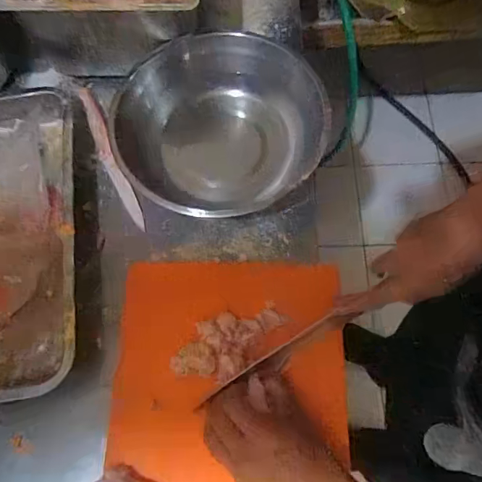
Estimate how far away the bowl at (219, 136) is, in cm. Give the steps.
Edges: (109, 125), (330, 125)
Physical size ≈ 28.1 cm
Apparent size = 330 − 109 = 221 px
Focal length ≈ 430 px
Distance from the camera = focal length × physical size / apparent size = 430 × 28.1 / 221 = 54.7 cm
